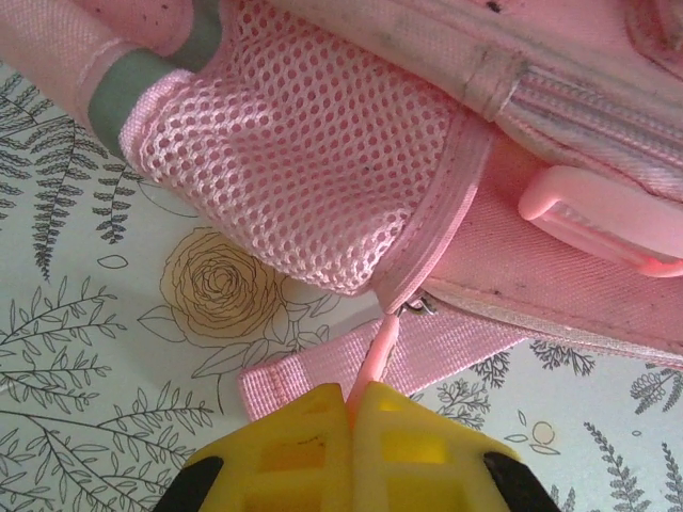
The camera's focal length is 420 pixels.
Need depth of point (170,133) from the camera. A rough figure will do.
9 centimetres
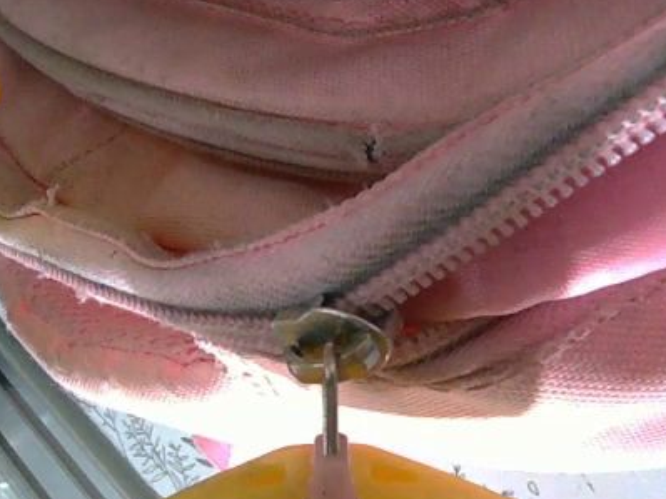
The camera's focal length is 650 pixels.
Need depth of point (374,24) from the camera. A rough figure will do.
10 centimetres
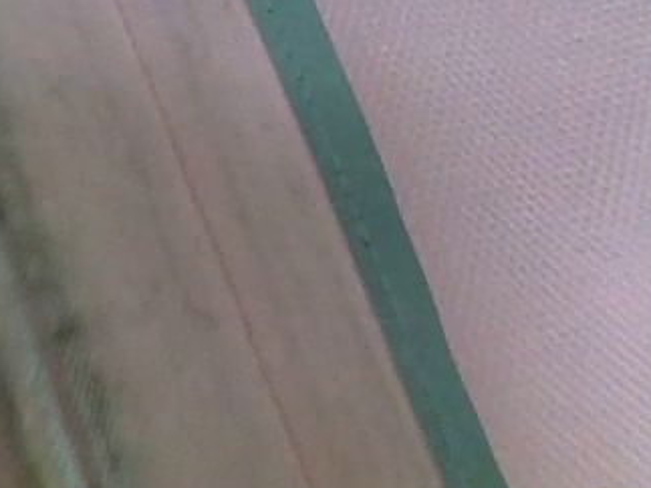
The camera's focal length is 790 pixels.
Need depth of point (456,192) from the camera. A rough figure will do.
13 centimetres
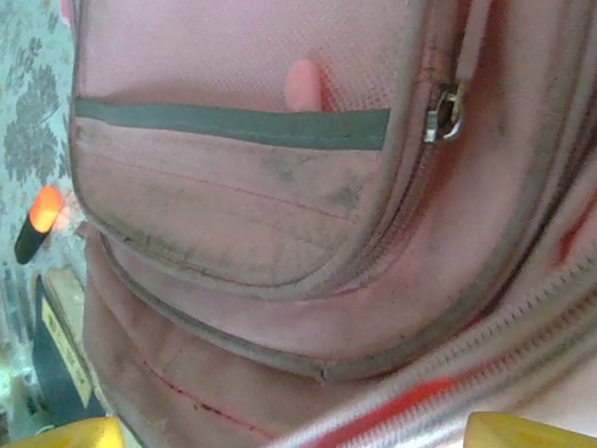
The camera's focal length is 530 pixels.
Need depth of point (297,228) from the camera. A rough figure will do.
15 centimetres
